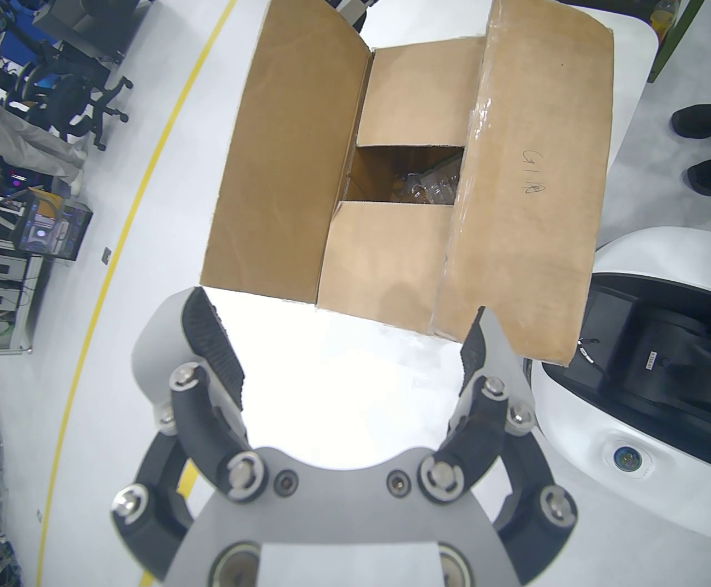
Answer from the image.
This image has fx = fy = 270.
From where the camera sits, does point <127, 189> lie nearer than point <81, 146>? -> yes
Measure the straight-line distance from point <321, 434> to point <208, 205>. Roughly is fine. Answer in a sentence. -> In the real scene, point <321, 434> and point <208, 205> are separated by 61 inches, point to point.
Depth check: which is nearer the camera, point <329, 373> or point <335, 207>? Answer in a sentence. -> Point <329, 373> and point <335, 207> differ in depth, and the closer of them is point <335, 207>.
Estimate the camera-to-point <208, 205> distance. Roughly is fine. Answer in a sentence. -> From the lens, point <208, 205> is about 61 inches away.
